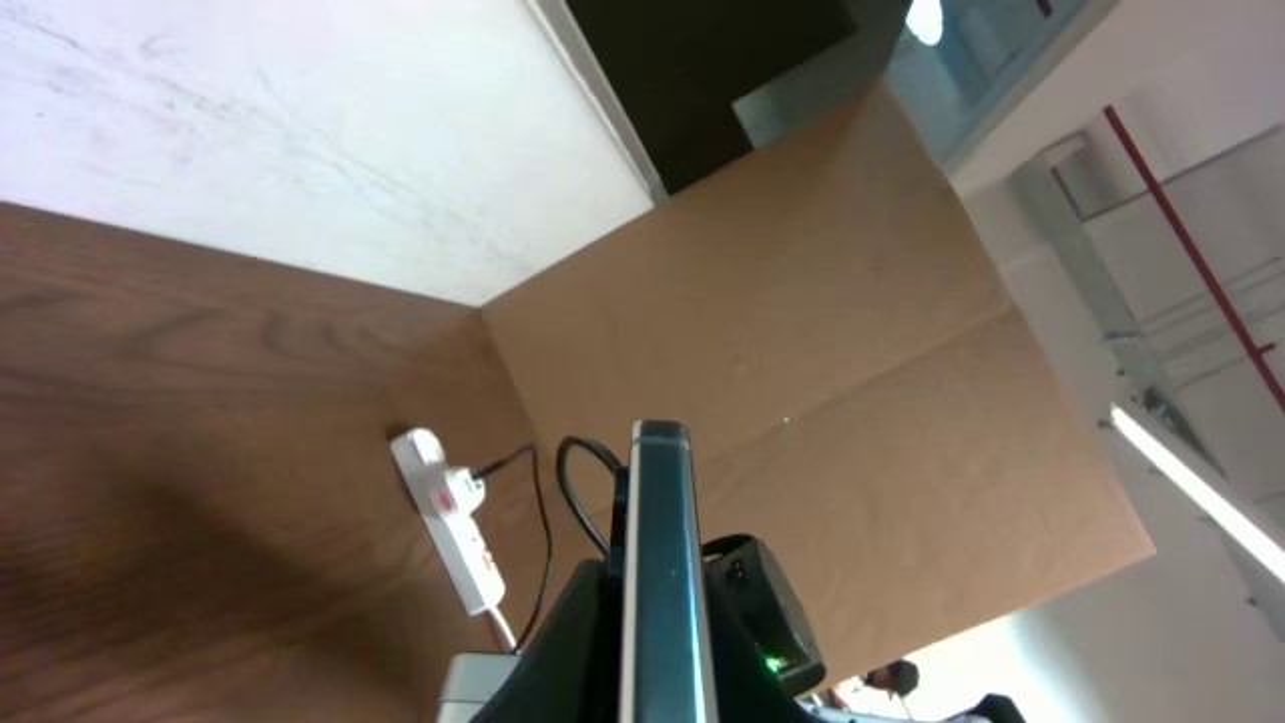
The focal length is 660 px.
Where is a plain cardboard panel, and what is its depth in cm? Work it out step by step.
Position in the image: (804, 324)
Opposite edges: (680, 196), (933, 638)
Apparent size = sqrt((933 - 680)^2 + (638 - 196)^2) = 509 px
Physical size: about 79.2 cm
Depth = focal length * physical size / apparent size = 660 * 79.2 / 509 = 102.7 cm
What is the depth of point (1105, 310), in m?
2.825
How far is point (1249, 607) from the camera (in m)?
2.760
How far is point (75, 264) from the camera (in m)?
0.450
